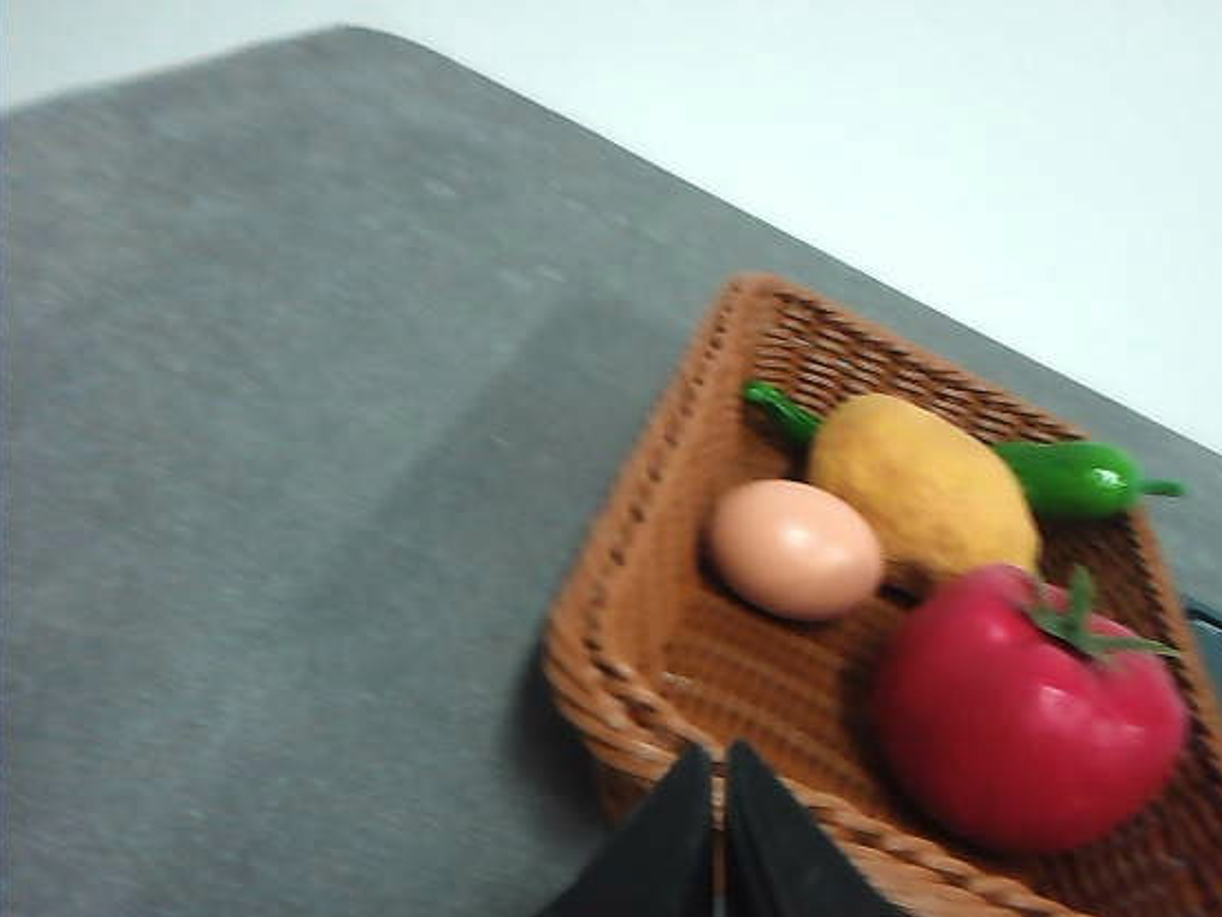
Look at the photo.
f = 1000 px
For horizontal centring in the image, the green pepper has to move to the left.
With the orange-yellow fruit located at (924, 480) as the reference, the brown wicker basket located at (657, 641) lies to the left in the picture.
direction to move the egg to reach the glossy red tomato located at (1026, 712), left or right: right
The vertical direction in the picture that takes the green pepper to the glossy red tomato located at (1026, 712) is down.
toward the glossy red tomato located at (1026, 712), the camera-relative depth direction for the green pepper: closer
